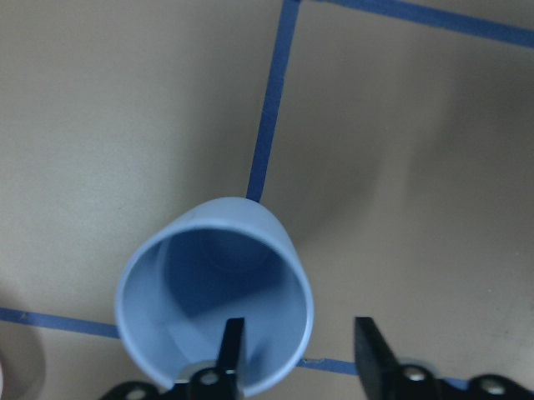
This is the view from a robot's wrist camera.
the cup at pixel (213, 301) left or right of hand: left
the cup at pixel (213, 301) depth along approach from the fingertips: 6 centimetres
